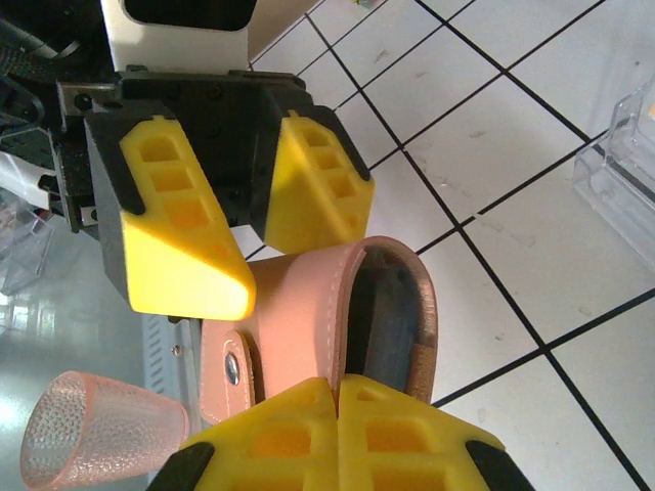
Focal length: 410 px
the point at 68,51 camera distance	0.173 m
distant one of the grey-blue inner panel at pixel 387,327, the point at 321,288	the grey-blue inner panel at pixel 387,327
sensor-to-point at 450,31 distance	0.375 m
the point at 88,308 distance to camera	0.529 m
